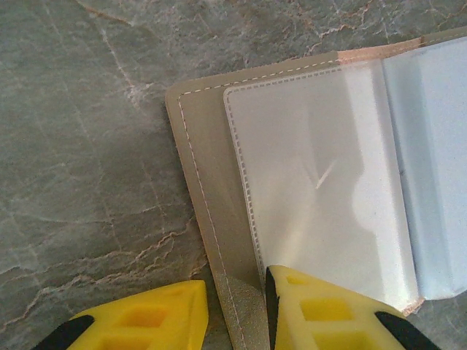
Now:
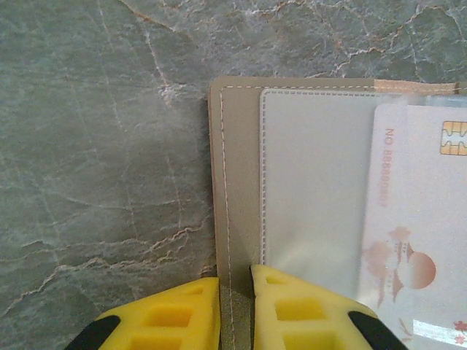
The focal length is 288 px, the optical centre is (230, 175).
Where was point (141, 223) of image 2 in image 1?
[123, 234]
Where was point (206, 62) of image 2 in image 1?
[171, 56]
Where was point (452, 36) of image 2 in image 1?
[422, 6]
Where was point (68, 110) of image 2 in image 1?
[27, 124]
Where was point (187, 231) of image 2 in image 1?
[172, 236]
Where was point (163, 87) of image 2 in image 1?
[128, 89]
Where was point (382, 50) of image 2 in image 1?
[353, 27]
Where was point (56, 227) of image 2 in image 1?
[32, 249]
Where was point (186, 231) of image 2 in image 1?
[171, 236]
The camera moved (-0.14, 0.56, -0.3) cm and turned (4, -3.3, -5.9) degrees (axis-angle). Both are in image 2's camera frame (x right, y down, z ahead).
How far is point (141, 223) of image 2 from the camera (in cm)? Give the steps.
In image 1: (123, 234)
Lens distortion: small
Corrected for the turn = (123, 234) rotated by (-4, 3.3, 5.9) degrees = (134, 243)
Disparity in y = 243 - 223 = 20 px
Pixels from centre = 243 - 175 = 68 px
Depth = (focal length * move down - pixels from centre * move ahead) / disparity = (288 * 0.56 - 68 * (-0.3)) / 20 = (161.28 - (-20.4)) / 20 = 181.68 / 20 = 9.1 cm
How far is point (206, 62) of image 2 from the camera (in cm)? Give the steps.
In image 1: (171, 56)
Lens distortion: small
Corrected for the turn = (171, 56) rotated by (-4, 3.3, 5.9) degrees = (200, 75)
Disparity in y = 75 - 62 = 13 px
Pixels from centre = 75 - 175 = -100 px
Depth = (focal length * move down - pixels from centre * move ahead) / disparity = (288 * 0.56 - (-100) * (-0.3)) / 13 = (161.28 - 30) / 13 = 131.28 / 13 = 10.1 cm
